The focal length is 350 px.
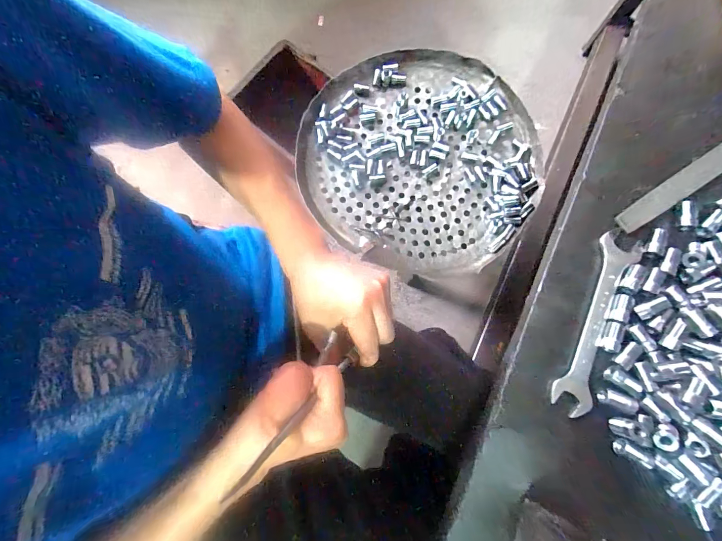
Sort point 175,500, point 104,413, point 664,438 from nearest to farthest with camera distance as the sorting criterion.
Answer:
point 104,413, point 175,500, point 664,438

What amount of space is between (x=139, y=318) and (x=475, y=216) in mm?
498

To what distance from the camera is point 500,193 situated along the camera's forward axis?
0.570m

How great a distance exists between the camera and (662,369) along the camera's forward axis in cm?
29.8

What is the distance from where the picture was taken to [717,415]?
0.933 ft

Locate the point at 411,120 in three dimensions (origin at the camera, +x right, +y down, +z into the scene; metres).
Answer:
(0.087, -0.258, 0.610)

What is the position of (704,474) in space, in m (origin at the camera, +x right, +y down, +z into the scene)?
(0.274, 0.162, 0.281)

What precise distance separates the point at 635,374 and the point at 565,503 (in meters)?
0.126

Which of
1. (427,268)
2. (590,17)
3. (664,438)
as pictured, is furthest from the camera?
(590,17)

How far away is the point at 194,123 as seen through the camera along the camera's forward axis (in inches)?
11.14

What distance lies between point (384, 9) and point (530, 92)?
0.689 metres

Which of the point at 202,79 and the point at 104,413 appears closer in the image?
the point at 104,413

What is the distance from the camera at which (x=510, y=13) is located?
3.934 feet

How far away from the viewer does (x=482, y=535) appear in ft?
0.985

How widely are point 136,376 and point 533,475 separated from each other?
0.326m

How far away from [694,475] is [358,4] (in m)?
1.620

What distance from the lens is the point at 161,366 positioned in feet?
0.842

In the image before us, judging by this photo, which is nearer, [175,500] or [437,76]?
[175,500]

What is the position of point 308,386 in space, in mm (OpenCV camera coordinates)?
(-39, 86, 260)

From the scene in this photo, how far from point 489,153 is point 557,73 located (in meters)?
0.741

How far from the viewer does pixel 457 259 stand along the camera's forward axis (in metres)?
0.558

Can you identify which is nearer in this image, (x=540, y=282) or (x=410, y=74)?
(x=540, y=282)

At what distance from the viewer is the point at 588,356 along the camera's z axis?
320 millimetres
